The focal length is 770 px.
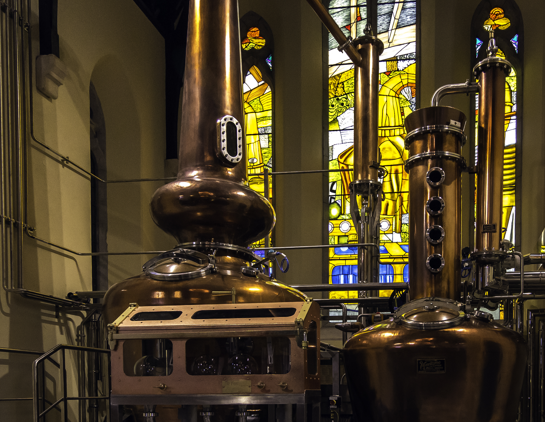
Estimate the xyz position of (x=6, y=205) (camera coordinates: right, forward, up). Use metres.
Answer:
(-2.29, 6.60, 0.04)

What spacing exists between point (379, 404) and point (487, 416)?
0.68 m

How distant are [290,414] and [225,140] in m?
1.87

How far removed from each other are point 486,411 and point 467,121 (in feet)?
18.5

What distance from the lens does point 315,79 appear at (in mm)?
10629

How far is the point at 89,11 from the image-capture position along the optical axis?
335 inches

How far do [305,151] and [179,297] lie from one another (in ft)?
20.6

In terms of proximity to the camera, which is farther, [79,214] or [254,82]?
[254,82]

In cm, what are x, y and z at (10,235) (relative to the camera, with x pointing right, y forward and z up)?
(-225, 659, -21)

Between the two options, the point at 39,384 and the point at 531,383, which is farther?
the point at 531,383

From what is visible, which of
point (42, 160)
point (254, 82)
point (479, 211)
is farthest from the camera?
point (254, 82)

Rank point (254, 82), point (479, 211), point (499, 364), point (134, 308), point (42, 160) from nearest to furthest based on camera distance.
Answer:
1. point (134, 308)
2. point (499, 364)
3. point (479, 211)
4. point (42, 160)
5. point (254, 82)

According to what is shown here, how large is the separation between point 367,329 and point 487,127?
2.10 meters

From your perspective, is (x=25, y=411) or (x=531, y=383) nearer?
(x=25, y=411)

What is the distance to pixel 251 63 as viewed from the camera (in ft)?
36.3

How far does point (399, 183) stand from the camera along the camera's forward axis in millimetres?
10451

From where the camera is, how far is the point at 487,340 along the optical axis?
4800 millimetres

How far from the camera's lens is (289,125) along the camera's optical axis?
34.5 ft

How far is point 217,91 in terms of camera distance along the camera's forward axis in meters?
4.96

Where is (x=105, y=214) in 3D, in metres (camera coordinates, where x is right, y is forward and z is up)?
(-2.05, 9.45, -0.05)

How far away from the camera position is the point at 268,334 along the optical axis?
3.36 m

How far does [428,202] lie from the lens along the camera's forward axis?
5.55 metres

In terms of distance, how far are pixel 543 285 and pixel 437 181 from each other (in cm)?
151
